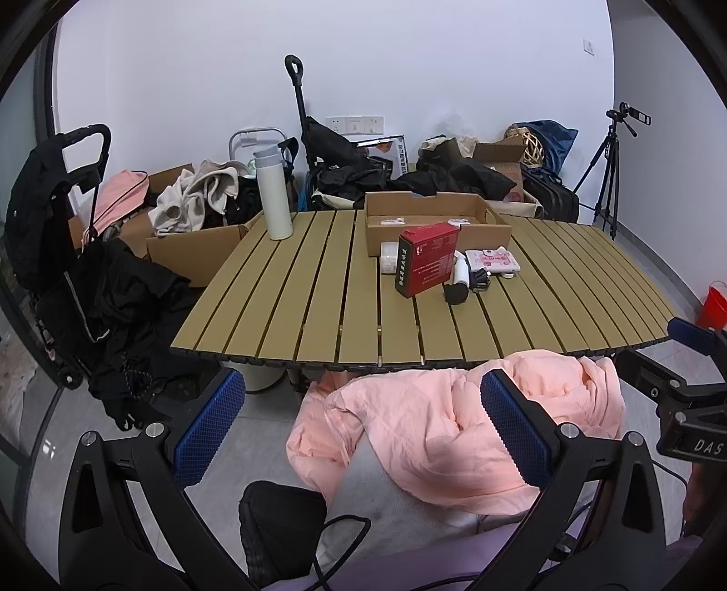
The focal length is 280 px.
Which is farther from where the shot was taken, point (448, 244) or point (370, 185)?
point (370, 185)

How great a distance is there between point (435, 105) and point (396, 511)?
50.26 inches

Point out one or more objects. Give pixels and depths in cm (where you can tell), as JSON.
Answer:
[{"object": "white thermos", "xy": [273, 196], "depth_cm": 57.1}, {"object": "pink puffy jacket", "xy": [455, 423], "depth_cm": 24.3}, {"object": "pink pouch", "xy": [493, 262], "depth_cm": 48.9}, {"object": "small white bottle", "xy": [461, 273], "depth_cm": 46.0}, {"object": "shallow cardboard tray", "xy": [432, 218]}, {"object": "black folding cart", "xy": [63, 217]}]

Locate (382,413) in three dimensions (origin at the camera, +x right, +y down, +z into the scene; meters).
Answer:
(0.024, 0.132, 0.280)

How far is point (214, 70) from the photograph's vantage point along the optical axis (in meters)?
0.836

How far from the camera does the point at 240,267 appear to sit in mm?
552

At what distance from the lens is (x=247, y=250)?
608mm

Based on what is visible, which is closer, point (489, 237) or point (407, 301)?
point (407, 301)

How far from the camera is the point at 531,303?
0.425 metres

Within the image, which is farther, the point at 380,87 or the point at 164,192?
the point at 380,87

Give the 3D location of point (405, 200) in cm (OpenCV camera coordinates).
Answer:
(11.2, -22.4, 67.1)

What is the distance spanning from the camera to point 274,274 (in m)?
0.524

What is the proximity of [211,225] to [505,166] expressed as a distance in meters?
0.988

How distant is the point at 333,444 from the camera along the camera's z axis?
33.7 centimetres

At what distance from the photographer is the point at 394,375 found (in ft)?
1.072

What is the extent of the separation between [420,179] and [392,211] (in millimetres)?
354

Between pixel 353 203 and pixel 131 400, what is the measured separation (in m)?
0.848

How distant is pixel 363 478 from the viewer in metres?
0.224
